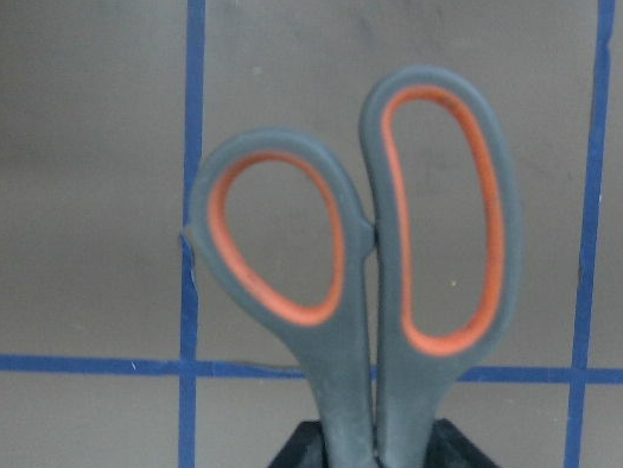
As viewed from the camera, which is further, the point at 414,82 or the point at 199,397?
the point at 199,397

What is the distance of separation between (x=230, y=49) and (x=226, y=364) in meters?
0.18

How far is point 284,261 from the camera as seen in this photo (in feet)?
1.07

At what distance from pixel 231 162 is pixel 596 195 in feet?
0.87

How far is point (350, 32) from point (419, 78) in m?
0.09

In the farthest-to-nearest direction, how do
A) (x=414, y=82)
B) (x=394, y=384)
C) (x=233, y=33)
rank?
(x=233, y=33) > (x=414, y=82) > (x=394, y=384)

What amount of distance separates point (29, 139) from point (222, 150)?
22.4 centimetres

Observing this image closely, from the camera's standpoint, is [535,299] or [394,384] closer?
[394,384]

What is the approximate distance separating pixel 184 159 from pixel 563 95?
0.742 feet

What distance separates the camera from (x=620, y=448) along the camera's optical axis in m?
0.34

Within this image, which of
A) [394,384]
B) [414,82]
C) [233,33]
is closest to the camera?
[394,384]

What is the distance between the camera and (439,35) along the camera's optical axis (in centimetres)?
32.1

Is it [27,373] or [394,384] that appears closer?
[394,384]

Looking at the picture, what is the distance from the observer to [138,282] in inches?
12.82

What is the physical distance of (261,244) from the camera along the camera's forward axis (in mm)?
326

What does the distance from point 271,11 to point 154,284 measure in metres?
0.17

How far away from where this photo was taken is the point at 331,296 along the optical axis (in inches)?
5.50

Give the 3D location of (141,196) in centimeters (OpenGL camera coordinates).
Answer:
(-9.8, 2.2, -32.3)

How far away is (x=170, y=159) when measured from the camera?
32.2cm

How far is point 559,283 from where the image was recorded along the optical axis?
0.33 m

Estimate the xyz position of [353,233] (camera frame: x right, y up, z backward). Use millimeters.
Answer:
(10, 0, -138)

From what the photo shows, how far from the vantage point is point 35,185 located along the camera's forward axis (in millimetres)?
322

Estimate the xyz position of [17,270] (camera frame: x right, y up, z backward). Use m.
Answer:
(-0.170, -0.021, -0.324)
